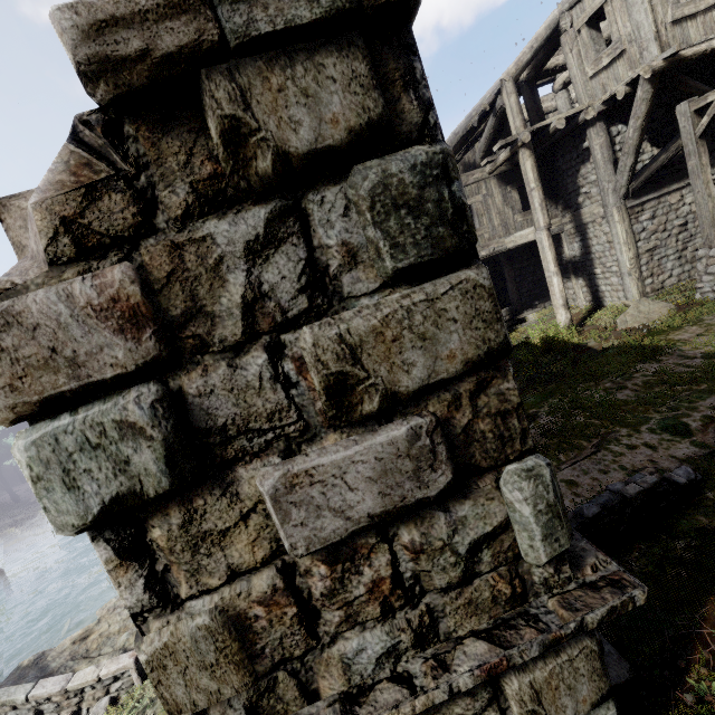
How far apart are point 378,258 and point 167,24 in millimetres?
1362

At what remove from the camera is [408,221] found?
1845 mm

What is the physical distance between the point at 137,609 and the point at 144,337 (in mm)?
1485

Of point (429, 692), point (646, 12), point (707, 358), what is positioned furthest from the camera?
point (646, 12)

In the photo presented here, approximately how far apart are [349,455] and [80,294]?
1534mm

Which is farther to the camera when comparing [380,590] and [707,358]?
[707,358]

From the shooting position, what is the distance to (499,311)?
2.03 meters

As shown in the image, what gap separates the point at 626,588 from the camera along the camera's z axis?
2.16m

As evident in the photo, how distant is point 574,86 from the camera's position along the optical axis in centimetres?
1083

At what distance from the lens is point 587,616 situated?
2.10 meters

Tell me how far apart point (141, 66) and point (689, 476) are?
6234 millimetres

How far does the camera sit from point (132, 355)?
176 centimetres

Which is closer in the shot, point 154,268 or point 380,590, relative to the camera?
point 154,268

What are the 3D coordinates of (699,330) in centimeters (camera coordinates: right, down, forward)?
(724, -58, 756)

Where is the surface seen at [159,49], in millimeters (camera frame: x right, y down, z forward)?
(-868, -1347, 1564)

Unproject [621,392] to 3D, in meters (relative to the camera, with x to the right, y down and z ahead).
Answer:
(5.10, 0.68, 6.89)

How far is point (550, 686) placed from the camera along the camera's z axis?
7.51 feet

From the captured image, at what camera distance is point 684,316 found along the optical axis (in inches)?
331

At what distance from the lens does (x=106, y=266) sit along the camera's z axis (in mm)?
1740

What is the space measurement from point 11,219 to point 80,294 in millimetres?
876

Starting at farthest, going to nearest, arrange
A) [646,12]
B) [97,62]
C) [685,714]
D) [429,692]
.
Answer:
[646,12] → [685,714] → [429,692] → [97,62]

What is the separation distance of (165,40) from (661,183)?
46.9 feet

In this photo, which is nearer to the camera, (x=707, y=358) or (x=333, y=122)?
(x=333, y=122)
